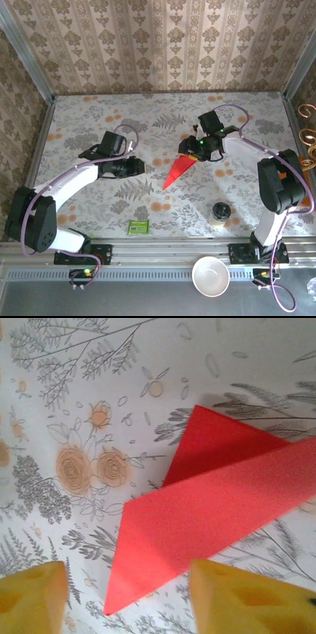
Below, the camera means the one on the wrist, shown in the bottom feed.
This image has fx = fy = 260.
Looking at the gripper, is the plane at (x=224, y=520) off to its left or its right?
Right
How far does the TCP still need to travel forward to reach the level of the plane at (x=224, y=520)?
1.6 in
